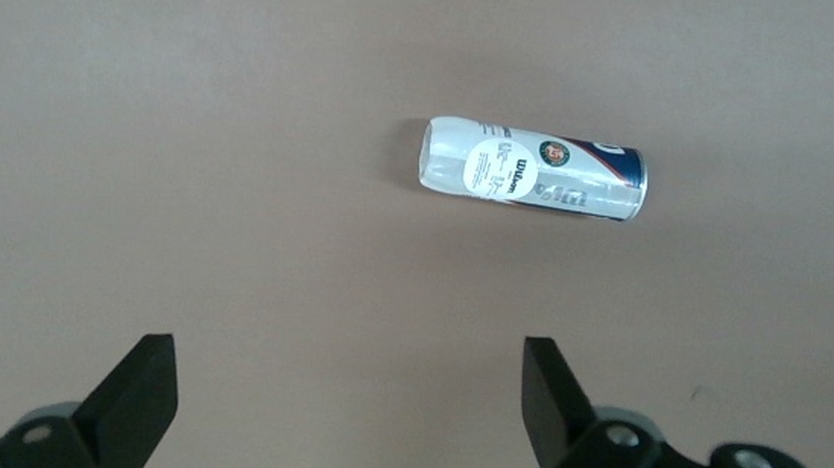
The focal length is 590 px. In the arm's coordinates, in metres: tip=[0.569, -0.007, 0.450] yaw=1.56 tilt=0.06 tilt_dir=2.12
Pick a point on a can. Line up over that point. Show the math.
Can: at (477, 158)
Where the gripper would land: (355, 184)
Offset right in the image ≈ 0.113 m
Offset up in the image ≈ 0.030 m
Image right, in the arm's axes = (cos(yaw), sin(yaw)) = (cos(1.56), sin(1.56)) = (0.011, 1.000)
Image up, in the arm's axes = (-sin(yaw), cos(yaw)) = (-1.000, 0.011)
Move = offset right × image right + offset up × image up = 0.113 × (0.011, 1.000) + 0.030 × (-1.000, 0.011) = (-0.029, 0.113) m
New position = tip + move = (0.569, -0.007) + (-0.029, 0.113) = (0.540, 0.106) m
Length of the move = √((-0.029)² + 0.113²) = 0.117 m
Lined up to begin with (within 0.02 m)? 0.117 ≥ 0.02, so no
